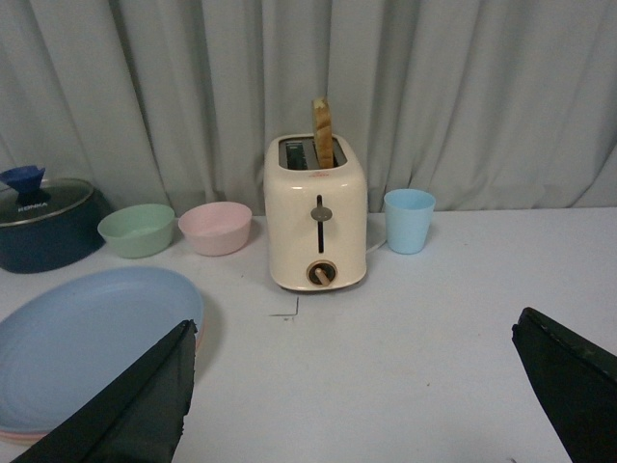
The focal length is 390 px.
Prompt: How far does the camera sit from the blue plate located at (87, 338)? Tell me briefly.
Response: The blue plate located at (87, 338) sits about 46.1 cm away.

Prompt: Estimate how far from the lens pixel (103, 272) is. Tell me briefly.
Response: 52.9 cm or so.

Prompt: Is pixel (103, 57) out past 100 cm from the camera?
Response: nope

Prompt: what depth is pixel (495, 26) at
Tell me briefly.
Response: About 55.2 cm from the camera.

